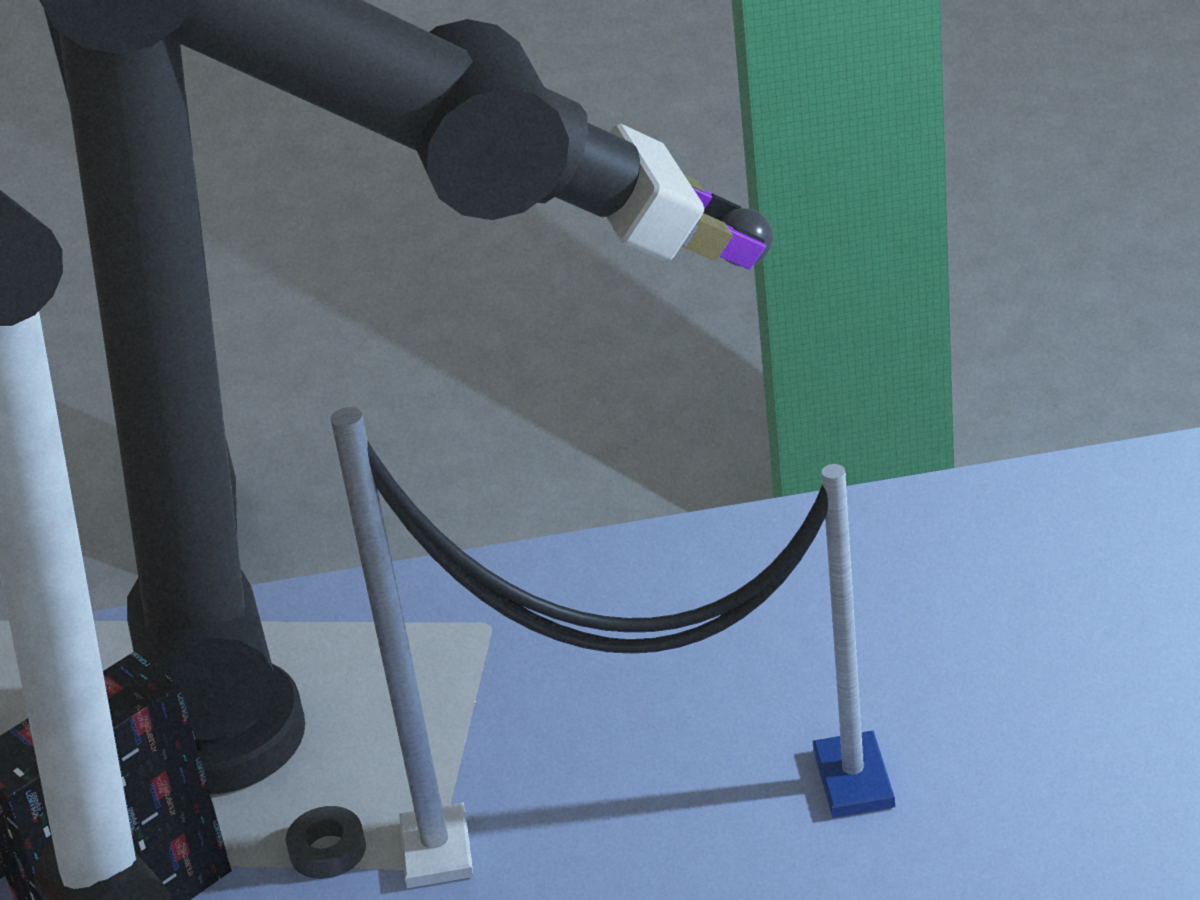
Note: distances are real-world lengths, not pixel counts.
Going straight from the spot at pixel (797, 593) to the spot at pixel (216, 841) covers 0.6 meters.
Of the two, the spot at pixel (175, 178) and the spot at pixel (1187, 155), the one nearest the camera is the spot at pixel (175, 178).
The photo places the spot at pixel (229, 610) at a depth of 2.1 meters.
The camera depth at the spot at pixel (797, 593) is 2.2 meters.
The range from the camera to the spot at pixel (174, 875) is 2.0 meters.
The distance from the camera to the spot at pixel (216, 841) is 2.0 meters.
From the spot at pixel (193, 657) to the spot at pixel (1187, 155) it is 2.7 meters.
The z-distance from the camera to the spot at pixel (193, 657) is 2.0 meters.
